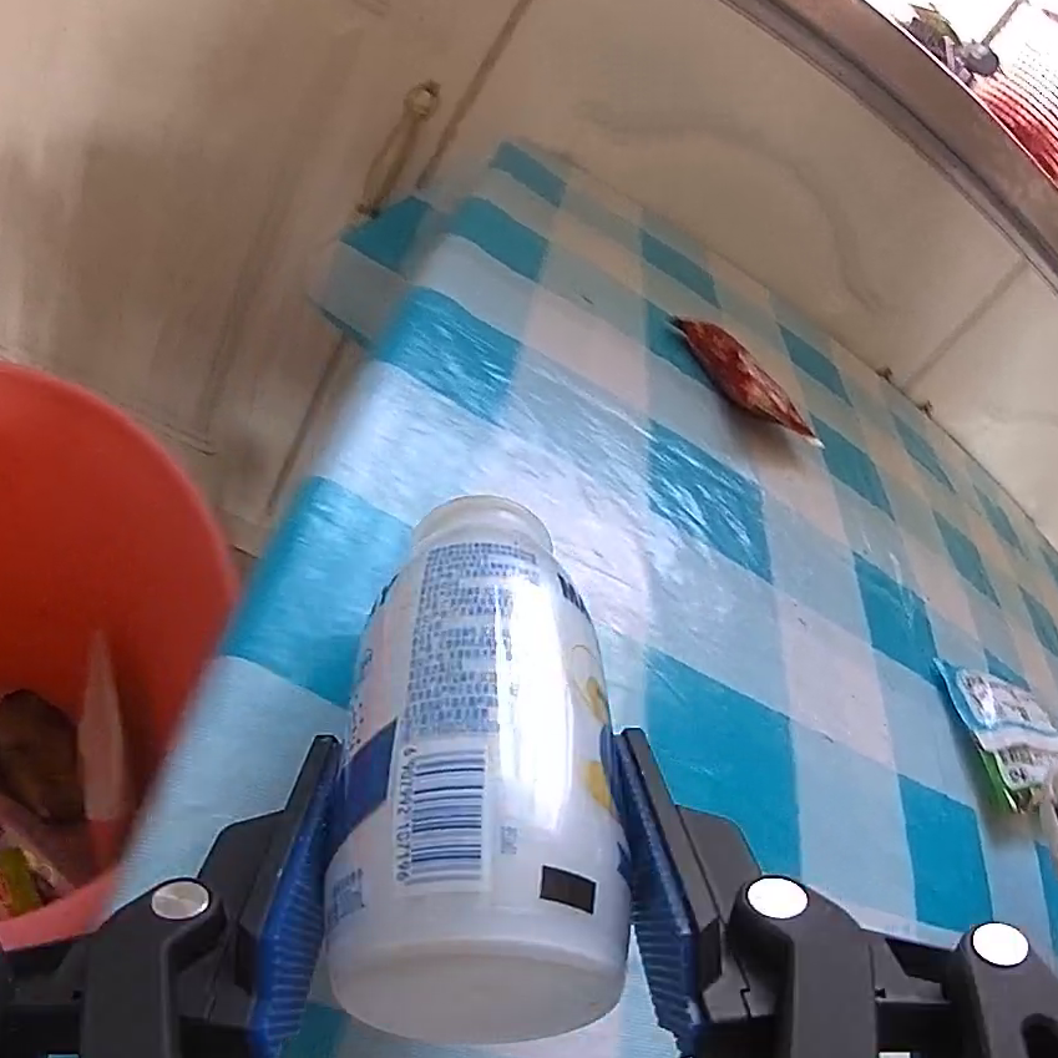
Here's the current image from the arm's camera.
breadth of the white plastic bottle seen at (479, 744) (meters):
0.035
viewer distance to the blue-checked table seen at (804, 643) (meters):
0.245
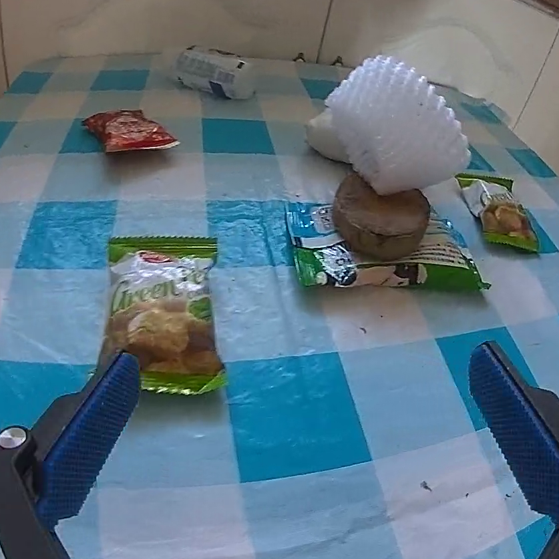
viewer distance to the small green wrapper seen at (501, 213) (meters):
0.290
